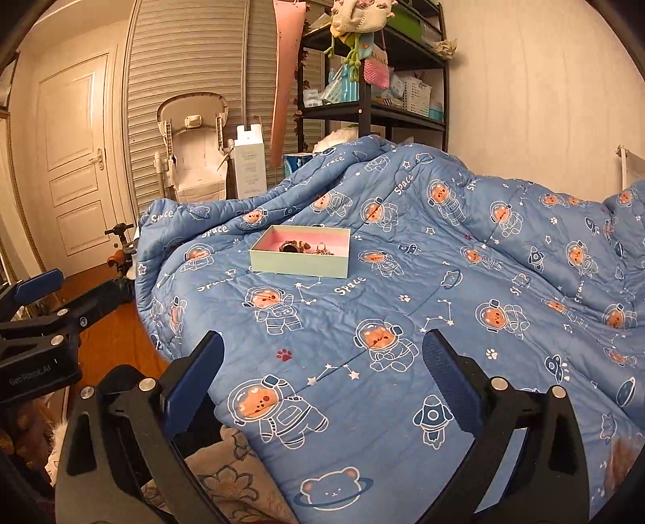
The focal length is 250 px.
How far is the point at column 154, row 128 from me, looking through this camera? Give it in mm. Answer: 1183
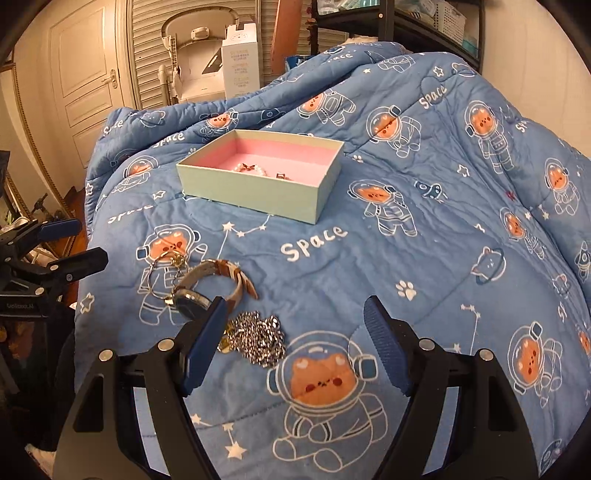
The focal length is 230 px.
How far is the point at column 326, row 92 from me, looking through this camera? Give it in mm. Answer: 368
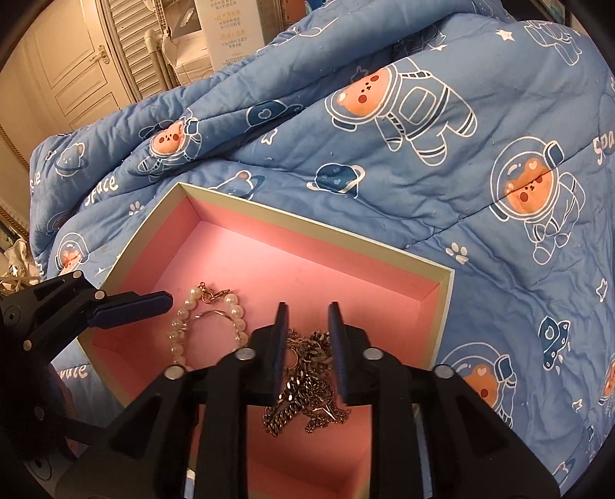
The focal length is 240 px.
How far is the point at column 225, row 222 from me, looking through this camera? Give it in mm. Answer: 181
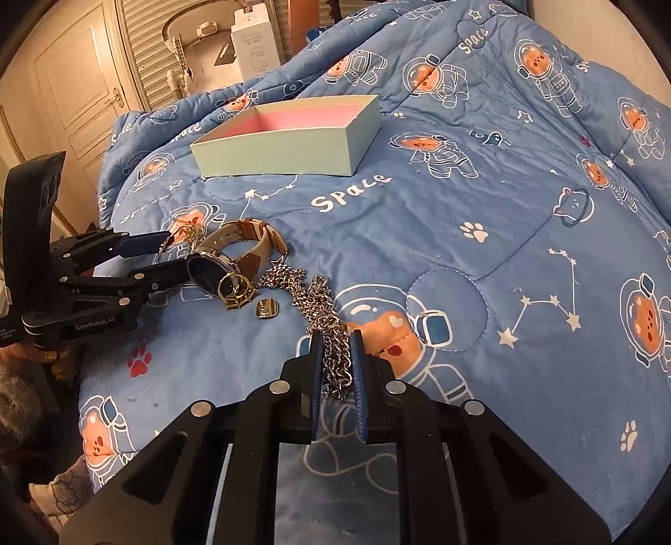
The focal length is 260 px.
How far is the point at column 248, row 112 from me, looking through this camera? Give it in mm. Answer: 325
